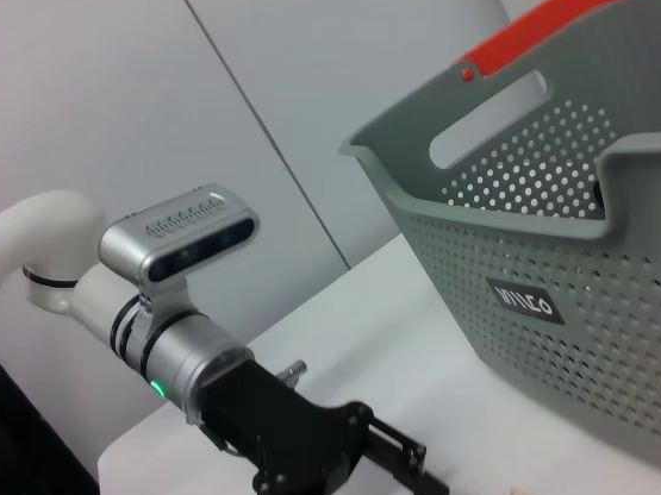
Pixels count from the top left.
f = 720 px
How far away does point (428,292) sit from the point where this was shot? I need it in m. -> 0.690 m
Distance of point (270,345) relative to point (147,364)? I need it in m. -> 0.320 m
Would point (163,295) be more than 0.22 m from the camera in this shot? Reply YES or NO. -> YES
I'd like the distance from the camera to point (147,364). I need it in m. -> 0.472 m
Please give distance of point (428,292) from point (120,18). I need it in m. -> 0.449 m
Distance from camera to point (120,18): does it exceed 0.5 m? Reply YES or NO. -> YES
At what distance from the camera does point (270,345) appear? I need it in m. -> 0.786 m
